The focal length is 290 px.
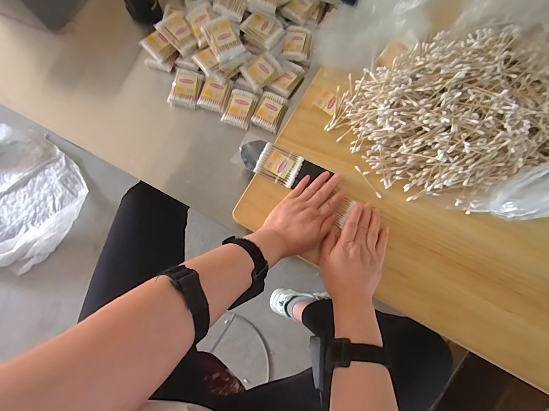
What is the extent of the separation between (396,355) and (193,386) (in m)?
0.36

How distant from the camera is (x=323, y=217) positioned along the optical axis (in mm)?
482

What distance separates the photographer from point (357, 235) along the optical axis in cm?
47.3

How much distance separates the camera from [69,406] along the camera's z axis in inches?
7.07

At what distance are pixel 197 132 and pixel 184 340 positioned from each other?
0.44 metres

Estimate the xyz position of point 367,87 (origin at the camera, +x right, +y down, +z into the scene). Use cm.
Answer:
(16.2, -20.7, 50.7)

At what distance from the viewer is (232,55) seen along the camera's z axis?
564mm

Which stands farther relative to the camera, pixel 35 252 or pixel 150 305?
pixel 35 252

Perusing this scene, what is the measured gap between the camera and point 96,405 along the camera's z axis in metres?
0.19

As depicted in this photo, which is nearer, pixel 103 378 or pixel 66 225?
pixel 103 378

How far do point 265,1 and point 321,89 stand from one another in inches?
8.32

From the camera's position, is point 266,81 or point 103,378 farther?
point 266,81

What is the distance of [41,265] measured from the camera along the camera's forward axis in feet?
3.07

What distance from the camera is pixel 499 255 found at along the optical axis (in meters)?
0.49

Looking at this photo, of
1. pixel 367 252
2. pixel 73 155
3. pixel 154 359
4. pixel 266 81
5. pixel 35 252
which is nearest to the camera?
pixel 154 359

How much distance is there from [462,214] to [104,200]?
3.342 ft

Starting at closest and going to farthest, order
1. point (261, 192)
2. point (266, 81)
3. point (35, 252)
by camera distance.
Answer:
point (261, 192)
point (266, 81)
point (35, 252)

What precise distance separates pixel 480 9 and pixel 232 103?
483mm

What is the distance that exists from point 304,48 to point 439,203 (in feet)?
1.32

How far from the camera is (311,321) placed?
76.6 cm

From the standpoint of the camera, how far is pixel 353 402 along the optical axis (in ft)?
1.12

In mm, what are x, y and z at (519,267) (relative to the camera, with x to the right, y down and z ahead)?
(416, 105, 493)

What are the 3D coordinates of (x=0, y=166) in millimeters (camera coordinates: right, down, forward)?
(-945, -133, 999)
